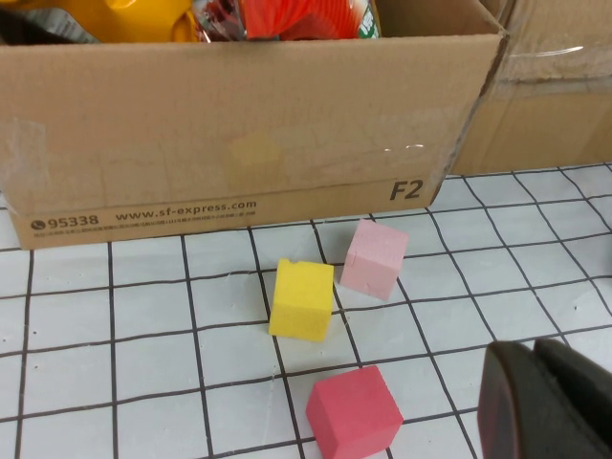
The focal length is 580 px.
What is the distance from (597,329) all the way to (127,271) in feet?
1.114

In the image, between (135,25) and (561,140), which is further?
(561,140)

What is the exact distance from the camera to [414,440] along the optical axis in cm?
34.6

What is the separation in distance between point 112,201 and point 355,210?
18.7cm

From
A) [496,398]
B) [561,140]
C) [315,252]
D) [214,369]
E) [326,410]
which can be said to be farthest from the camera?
[561,140]

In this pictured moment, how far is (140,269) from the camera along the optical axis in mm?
405

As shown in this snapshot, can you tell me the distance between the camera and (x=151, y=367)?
355 millimetres

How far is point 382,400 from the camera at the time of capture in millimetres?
319

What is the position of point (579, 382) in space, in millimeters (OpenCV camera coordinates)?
(44, 23, 93)

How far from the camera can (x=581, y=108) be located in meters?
0.485

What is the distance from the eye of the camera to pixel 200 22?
36.7 centimetres

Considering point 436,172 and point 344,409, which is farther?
point 436,172

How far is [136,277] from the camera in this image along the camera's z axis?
0.399 metres

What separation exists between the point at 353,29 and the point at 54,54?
0.172 metres

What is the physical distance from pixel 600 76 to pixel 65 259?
0.425m

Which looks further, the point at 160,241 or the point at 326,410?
the point at 160,241

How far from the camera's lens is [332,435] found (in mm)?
307

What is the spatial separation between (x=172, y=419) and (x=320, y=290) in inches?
4.59

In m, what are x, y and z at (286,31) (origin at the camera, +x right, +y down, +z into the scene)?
(-0.009, -0.114, 0.321)

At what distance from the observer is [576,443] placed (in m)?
0.076

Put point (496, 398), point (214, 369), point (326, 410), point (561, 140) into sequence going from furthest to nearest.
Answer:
point (561, 140) → point (214, 369) → point (326, 410) → point (496, 398)

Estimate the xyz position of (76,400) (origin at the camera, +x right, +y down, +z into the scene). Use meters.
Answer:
(-0.130, 0.094, 0.335)

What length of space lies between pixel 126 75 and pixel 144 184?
0.085 metres
